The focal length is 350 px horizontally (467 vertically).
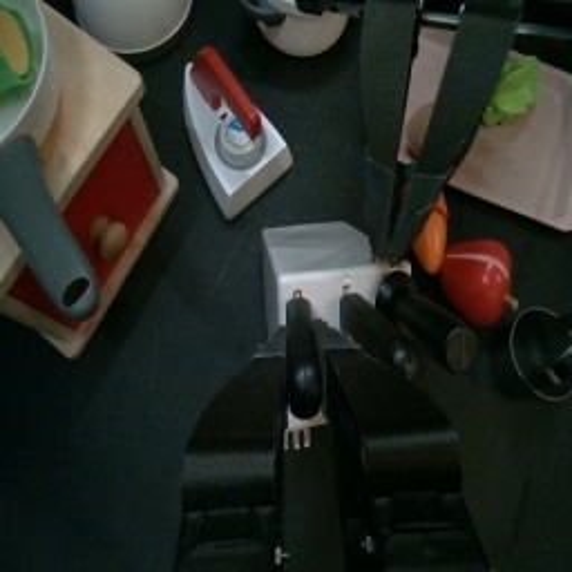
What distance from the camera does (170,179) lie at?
0.298 meters

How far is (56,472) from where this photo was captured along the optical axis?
0.830 feet

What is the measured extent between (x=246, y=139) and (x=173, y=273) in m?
0.102

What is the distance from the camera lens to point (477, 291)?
0.261 metres

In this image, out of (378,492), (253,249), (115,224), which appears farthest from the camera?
(253,249)

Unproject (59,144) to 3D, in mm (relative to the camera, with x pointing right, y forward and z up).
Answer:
(-130, 199, 62)

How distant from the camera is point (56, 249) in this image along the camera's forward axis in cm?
14.9

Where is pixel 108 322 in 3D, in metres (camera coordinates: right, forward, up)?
(-0.143, 0.279, -0.020)

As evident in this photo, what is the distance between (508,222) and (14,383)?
1.379ft

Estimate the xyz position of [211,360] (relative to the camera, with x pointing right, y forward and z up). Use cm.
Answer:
(-6.0, 27.5, -4.2)

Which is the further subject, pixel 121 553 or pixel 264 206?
pixel 264 206

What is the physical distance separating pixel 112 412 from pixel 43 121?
158 millimetres

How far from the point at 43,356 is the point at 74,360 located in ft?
0.082

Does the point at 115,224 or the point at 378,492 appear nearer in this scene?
the point at 378,492

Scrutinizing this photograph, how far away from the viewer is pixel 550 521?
25.4 cm

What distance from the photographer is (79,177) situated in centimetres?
20.0

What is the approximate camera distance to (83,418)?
26.2 centimetres

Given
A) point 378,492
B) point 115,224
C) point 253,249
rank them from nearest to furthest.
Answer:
point 378,492 → point 115,224 → point 253,249

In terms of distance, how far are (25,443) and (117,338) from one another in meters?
0.084

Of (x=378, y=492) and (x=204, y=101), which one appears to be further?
(x=204, y=101)

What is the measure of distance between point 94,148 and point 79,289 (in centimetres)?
8.4

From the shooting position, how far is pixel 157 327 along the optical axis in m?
0.280

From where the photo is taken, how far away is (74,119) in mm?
203
